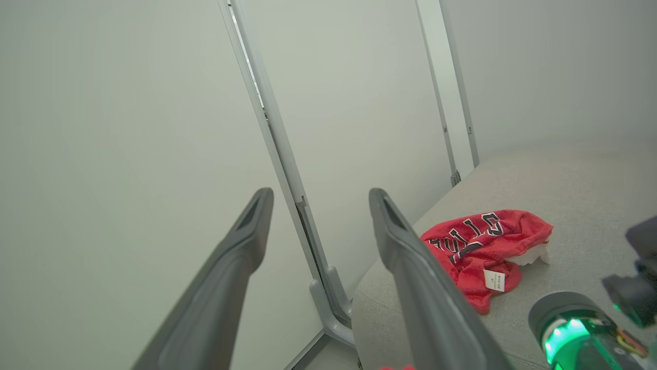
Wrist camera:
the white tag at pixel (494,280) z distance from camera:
35.4 centimetres
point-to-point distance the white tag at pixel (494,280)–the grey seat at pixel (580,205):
33.9 centimetres
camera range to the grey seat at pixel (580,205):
50.6 centimetres
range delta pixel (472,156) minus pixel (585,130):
43.3 centimetres
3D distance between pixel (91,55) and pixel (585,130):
161.0 centimetres
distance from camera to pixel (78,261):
43.0 centimetres
